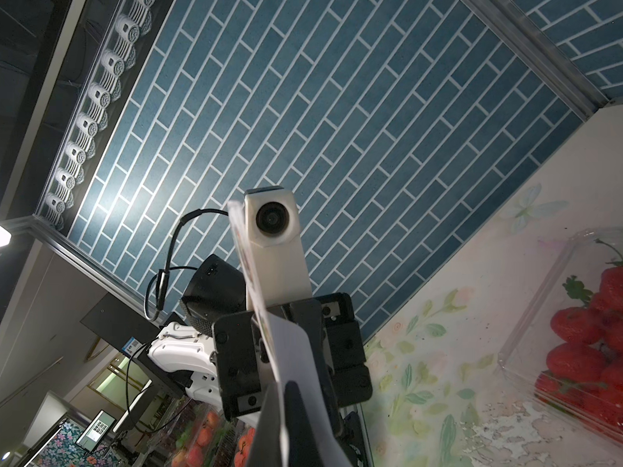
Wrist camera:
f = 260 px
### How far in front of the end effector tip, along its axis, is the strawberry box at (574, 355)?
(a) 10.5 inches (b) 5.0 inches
b

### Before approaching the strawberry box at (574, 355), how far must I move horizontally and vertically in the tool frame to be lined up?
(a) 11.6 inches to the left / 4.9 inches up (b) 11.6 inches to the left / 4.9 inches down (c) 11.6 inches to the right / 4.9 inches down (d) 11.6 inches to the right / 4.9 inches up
c

